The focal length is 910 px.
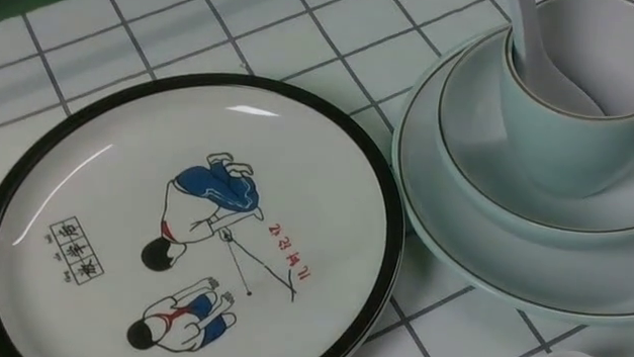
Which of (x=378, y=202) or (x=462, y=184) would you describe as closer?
(x=462, y=184)

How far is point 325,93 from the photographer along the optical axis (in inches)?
18.96

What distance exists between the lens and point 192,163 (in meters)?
0.451

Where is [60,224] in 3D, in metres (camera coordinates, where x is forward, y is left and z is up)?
(0.434, 0.118, -0.021)

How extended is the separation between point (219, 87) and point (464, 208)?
5.41 inches

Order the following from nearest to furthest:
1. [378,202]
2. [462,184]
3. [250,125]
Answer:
1. [462,184]
2. [378,202]
3. [250,125]

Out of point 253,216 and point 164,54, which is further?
point 164,54

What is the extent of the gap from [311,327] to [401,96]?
146 millimetres

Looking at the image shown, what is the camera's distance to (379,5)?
518 mm

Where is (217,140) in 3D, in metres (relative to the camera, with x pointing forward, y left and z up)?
(0.457, 0.049, 0.019)

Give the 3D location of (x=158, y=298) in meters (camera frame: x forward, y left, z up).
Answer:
(0.407, 0.070, -0.053)

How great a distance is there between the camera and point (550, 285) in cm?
39.0

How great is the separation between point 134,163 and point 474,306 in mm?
178

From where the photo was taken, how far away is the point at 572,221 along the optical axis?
40.8 centimetres

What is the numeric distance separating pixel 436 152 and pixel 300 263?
85 mm

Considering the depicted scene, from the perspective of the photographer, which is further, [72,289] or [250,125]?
[250,125]

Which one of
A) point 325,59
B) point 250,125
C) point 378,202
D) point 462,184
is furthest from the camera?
point 325,59

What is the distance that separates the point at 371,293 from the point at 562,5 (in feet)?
0.487

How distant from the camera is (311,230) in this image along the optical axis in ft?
1.383

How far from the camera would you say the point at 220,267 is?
414mm

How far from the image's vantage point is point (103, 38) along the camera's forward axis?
514mm

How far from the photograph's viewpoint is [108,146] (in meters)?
0.454

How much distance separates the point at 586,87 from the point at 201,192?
0.614 feet
